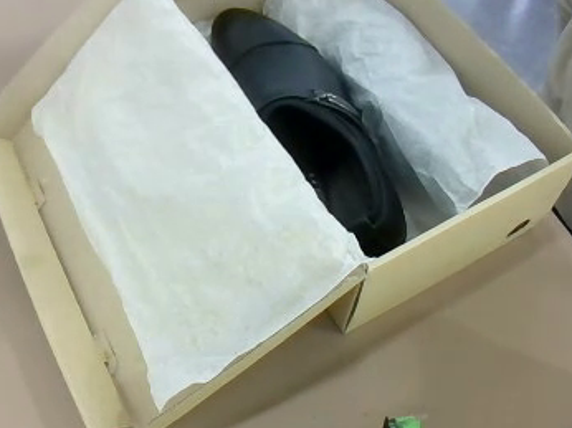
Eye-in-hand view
(1) What's the depth of the spot at [566, 119] in this frame, in millimetres? Reply in plain English.
Solution: Around 637 millimeters.
(2) Estimate how far from the lens the black buckled shoe located at [316, 124] is. [millimetres] Reply in plain English.
Solution: The depth is 456 millimeters.
(3) For the spot at [86, 195] and the spot at [217, 301], whose distance to the camera is larger? Reply in plain English.
Solution: The spot at [86, 195] is farther.
(4) Tell me how far into the scene the spot at [381, 189] sits, measured from the camera. [millimetres] Reply in plain English.
Solution: Looks like 440 millimeters.
(5) Please tell me the depth of the spot at [219, 167] as seen from the camera. [millimetres] Reply in plain English.
Solution: I'd estimate 416 millimeters.
(6) Where along the depth axis is the spot at [445, 162], counting from the camera, in millimetres? Reply in plain English.
Solution: It's roughly 436 millimeters from the lens.
(7) What's the distance to the spot at [516, 154] from the camera position, in millimetres? Reply in plain English.
Solution: Estimated at 411 millimeters.
(8) If you stretched a string from the spot at [445, 162] straight to the black buckled shoe located at [316, 124], how long would it be, in millimetres? Reply in plain English.
Solution: Around 102 millimeters.
